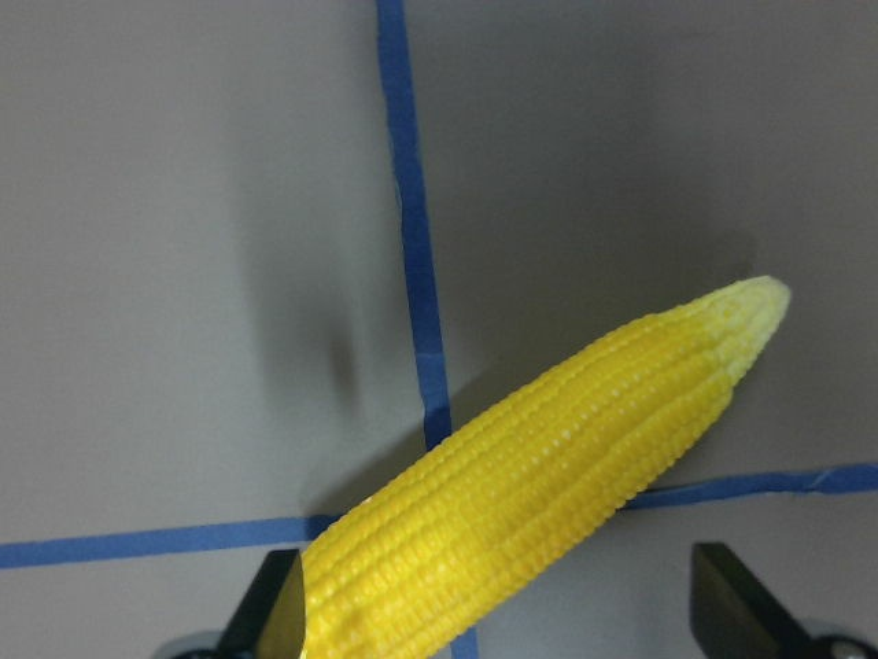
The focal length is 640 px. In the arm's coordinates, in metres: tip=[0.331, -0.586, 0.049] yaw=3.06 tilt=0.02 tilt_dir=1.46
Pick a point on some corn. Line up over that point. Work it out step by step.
Corn: pixel (480, 515)
Spot straight below the gripper: (486, 521)
Error right in the picture ≈ -0.002 m
Error up in the picture ≈ 0.001 m
Picture right, in the arm's axes = (cos(yaw), sin(yaw)) = (cos(3.06), sin(3.06)) = (-0.997, 0.082)
Picture up, in the arm's axes = (-sin(yaw), cos(yaw)) = (-0.082, -0.997)
Move = error right * picture right + error up * picture up = -0.002 * (-0.997, 0.082) + 0.001 * (-0.082, -0.997) = (0.002, -0.001) m
New position = tip + move = (0.331, -0.586) + (0.002, -0.001) = (0.333, -0.587) m
Length of the move = sqrt(0.002^2 + (-0.001)^2) = 0.002 m
Lined up already (within 0.02 m)? 0.002 < 0.02, so yes
